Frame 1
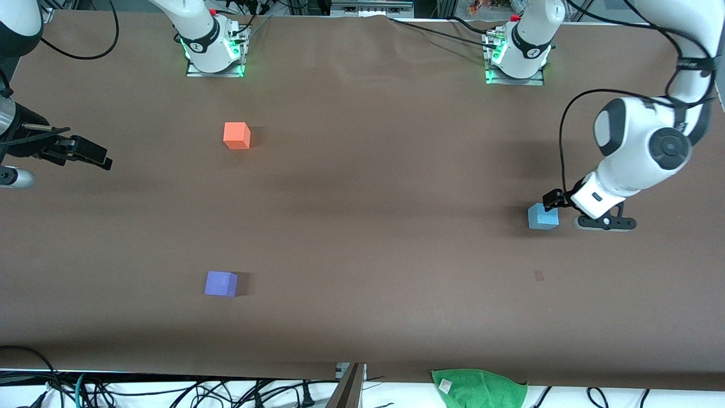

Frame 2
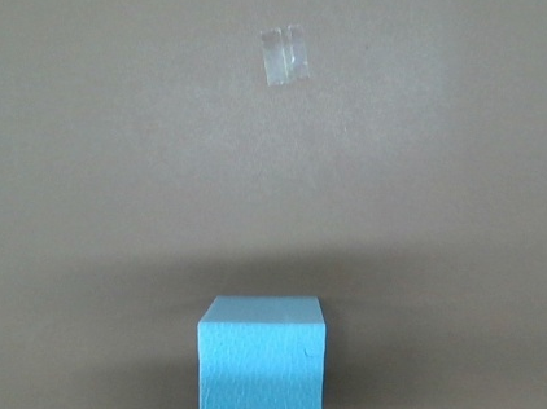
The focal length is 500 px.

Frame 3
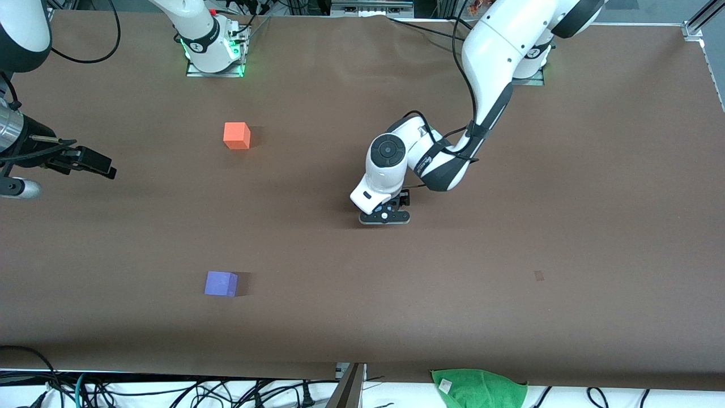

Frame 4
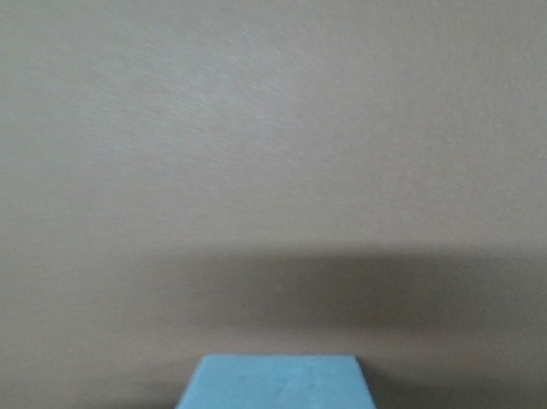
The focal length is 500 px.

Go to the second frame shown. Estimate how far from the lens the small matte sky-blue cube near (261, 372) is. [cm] 19.8 centimetres
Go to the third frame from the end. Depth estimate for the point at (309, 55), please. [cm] 27.3 centimetres
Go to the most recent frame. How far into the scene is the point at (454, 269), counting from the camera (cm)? 18.3 centimetres
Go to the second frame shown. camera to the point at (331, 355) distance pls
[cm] 28.2 centimetres
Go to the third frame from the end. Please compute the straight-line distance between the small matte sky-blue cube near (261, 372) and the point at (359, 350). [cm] 10.1 centimetres
